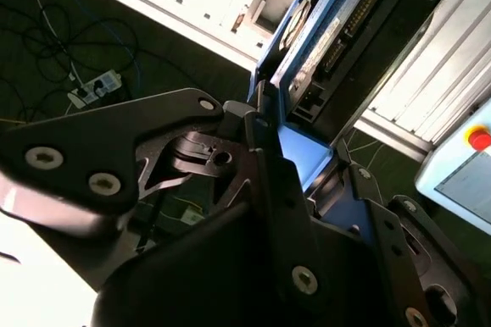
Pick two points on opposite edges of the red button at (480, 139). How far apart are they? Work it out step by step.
Physical span ≈ 3.0 cm
Endpoints: (472, 147), (488, 132)
Apparent span = √((488 - 472)² + (147 - 132)²) = 22 px
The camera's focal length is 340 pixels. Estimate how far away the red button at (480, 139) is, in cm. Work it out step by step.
Distance from the camera = focal length · physical span / apparent span = 340 · 3.0 / 22 = 46.4 cm
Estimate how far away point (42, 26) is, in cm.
125.1
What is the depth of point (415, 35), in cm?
11.8
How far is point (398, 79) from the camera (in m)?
0.492
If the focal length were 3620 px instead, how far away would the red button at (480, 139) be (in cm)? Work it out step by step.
Distance from the camera = focal length · physical span / apparent span = 3620 · 3.0 / 22 = 493.6 cm
